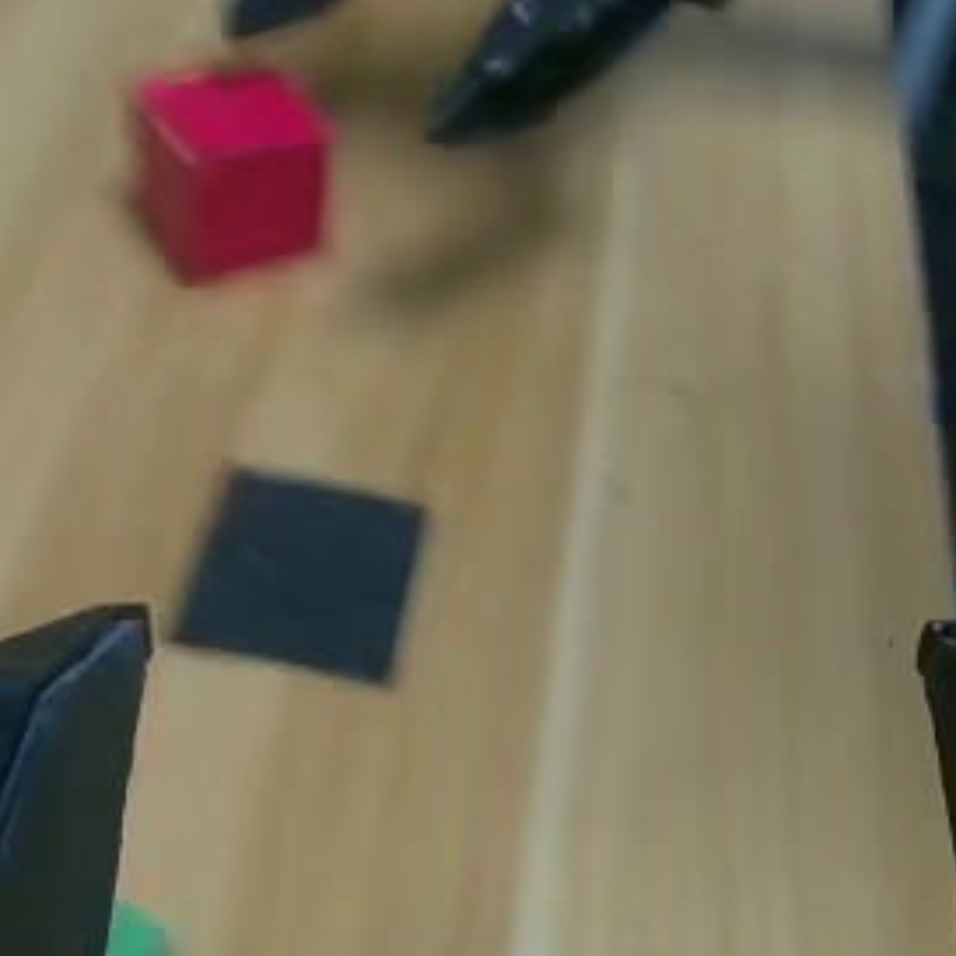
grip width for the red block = 1.9 inches
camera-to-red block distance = 13.2 inches
